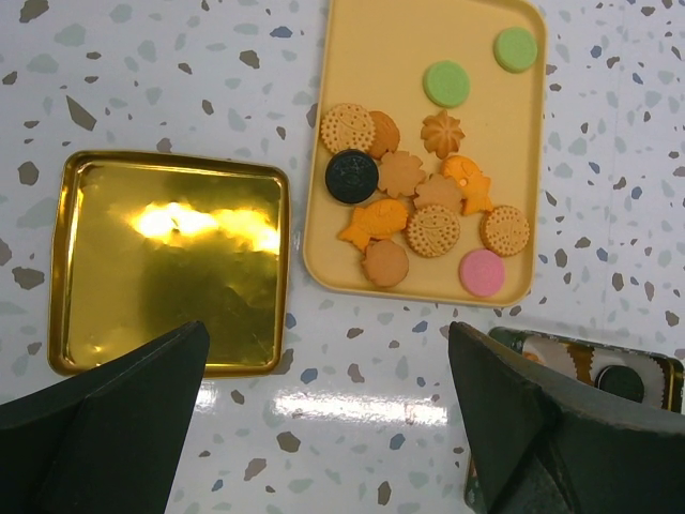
### How far from the camera would you say the yellow tray at pixel (375, 43) is?
about 0.389 m

### How far from the camera would you say the tabletop at pixel (161, 64) is?
about 0.350 m

### How far from the camera would you say the point at (275, 23) is?
about 0.372 m

